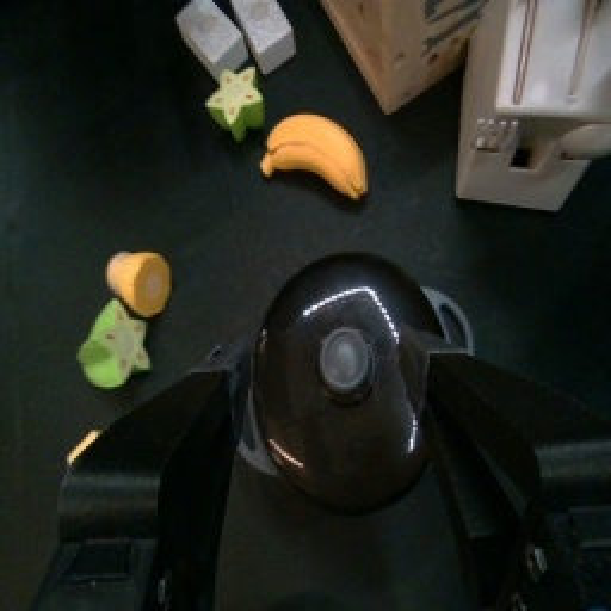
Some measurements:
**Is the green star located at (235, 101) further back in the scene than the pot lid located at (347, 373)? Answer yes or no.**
yes

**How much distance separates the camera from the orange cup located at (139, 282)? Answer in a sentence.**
From where the picture was taken, the orange cup located at (139, 282) is about 286 mm away.

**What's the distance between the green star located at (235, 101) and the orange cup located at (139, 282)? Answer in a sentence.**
Going straight from the green star located at (235, 101) to the orange cup located at (139, 282) covers 138 mm.

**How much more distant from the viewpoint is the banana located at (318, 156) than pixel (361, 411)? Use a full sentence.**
The depth of the banana located at (318, 156) minus the depth of pixel (361, 411) comes out to 99 mm.

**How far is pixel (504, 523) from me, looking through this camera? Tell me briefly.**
Pixel (504, 523) appears at a camera distance of 102 mm.

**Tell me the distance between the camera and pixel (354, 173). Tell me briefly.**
The z-distance from the camera to pixel (354, 173) is 287 mm.

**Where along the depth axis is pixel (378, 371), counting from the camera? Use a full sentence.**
The distance from the camera to pixel (378, 371) comes out to 197 mm.

